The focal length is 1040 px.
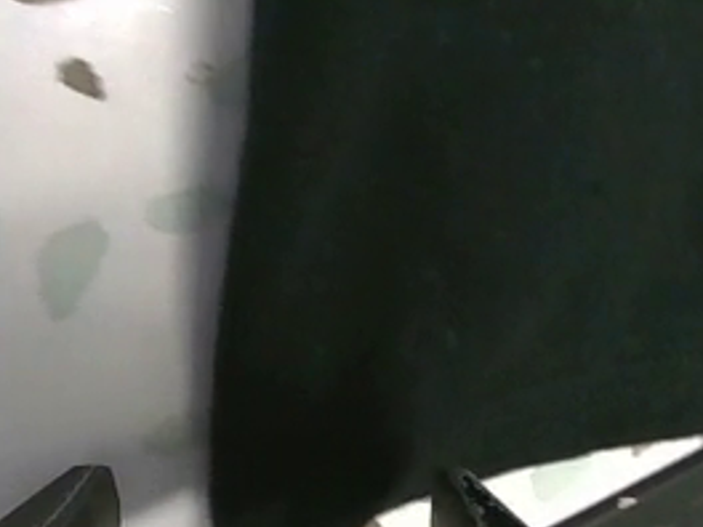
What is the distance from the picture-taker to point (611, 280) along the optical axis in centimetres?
17.9

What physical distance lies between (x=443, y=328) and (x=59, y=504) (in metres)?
0.068

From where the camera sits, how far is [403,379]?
16.4cm

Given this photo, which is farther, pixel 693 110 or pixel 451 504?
pixel 693 110

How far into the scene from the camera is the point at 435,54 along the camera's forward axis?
0.466 feet

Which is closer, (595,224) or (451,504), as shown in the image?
(451,504)

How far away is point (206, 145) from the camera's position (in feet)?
0.440

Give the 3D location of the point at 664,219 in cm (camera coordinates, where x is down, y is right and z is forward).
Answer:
(-0.7, 5.4, 18.0)

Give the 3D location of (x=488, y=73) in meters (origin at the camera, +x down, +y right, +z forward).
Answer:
(-0.027, 0.019, 0.148)

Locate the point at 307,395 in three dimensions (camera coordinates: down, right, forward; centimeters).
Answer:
(2.0, -0.7, 15.7)

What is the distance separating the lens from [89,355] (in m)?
0.139

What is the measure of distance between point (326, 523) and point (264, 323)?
0.043 metres

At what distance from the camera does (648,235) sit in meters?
0.179

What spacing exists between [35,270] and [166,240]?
17 mm

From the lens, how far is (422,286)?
0.519ft

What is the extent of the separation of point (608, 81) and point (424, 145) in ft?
0.107

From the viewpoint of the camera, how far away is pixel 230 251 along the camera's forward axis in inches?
5.57

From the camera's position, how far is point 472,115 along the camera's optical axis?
149 millimetres

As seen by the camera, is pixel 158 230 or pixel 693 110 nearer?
pixel 158 230

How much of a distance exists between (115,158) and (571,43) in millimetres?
68

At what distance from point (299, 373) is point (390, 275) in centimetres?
2.0
